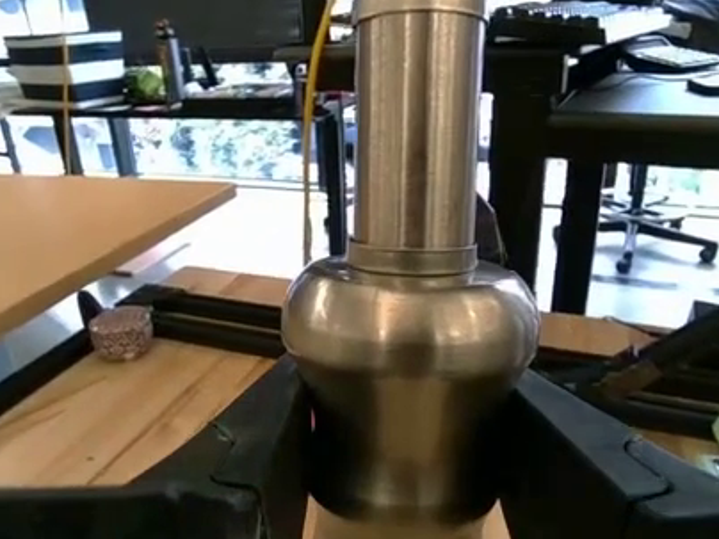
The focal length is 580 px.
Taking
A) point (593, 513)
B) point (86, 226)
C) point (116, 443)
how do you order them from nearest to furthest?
point (593, 513) → point (116, 443) → point (86, 226)

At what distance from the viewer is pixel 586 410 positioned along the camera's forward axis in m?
0.082

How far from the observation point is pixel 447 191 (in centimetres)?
8.2

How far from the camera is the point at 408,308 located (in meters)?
0.080

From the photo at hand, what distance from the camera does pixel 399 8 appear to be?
7.7cm

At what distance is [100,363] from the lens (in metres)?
0.577

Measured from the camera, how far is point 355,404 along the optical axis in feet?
0.270

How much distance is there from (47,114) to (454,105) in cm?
237.1

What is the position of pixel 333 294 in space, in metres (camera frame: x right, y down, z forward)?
(-0.004, 0.004, 0.084)

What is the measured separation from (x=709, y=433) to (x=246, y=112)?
167.1cm

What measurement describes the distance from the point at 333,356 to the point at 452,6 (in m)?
0.050

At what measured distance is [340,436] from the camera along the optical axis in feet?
0.281

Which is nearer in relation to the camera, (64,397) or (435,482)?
(435,482)

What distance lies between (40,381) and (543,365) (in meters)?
0.483

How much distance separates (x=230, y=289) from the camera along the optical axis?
0.709 meters

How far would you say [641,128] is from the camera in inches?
27.91

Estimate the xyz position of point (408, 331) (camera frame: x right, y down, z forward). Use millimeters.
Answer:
(7, 9, 79)

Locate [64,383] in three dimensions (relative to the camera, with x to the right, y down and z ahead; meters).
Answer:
(-0.289, 0.112, 0.547)

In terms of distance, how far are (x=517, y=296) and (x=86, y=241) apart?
29.01 inches

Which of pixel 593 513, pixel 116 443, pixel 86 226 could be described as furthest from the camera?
pixel 86 226

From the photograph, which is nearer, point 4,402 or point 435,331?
point 435,331

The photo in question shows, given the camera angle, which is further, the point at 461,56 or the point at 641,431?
the point at 641,431
